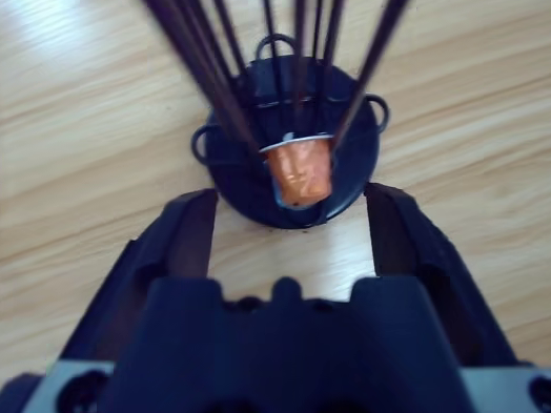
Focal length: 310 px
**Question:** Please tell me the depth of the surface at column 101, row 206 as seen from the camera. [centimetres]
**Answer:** 21.0

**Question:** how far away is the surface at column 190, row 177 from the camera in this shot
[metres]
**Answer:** 0.207

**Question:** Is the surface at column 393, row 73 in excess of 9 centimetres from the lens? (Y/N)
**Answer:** Y

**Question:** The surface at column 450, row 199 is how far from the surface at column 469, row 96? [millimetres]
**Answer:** 69

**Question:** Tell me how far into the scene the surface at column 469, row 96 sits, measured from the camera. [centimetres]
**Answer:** 19.8

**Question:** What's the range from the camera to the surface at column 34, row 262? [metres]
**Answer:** 0.210

